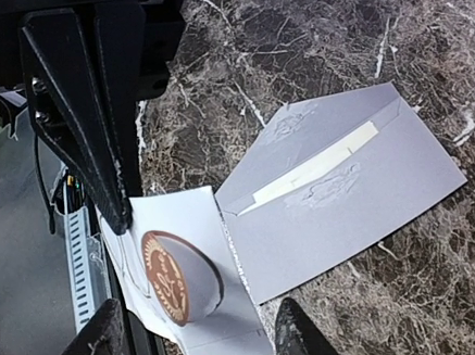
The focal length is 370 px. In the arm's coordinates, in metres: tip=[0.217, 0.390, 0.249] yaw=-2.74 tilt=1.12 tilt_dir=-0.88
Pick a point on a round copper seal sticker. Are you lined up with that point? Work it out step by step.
Round copper seal sticker: pixel (165, 275)
Spot straight below the gripper: (214, 317)
Error right in the image: about -0.009 m
Error up in the image: about 0.012 m
Image right, in the arm's axes = (cos(yaw), sin(yaw)) = (cos(-2.74), sin(-2.74)) = (-0.920, -0.391)
Image up, in the arm's axes = (-sin(yaw), cos(yaw)) = (0.391, -0.920)
Move = error right * image right + error up * image up = -0.009 * (-0.920, -0.391) + 0.012 * (0.391, -0.920) = (0.013, -0.008) m
Goal = tip + move = (0.217, 0.390) + (0.013, -0.008) = (0.230, 0.382) m
Length of the move = sqrt(0.013^2 + (-0.008)^2) = 0.015 m
Lined up (within 0.02 m)? 0.015 < 0.02, so yes
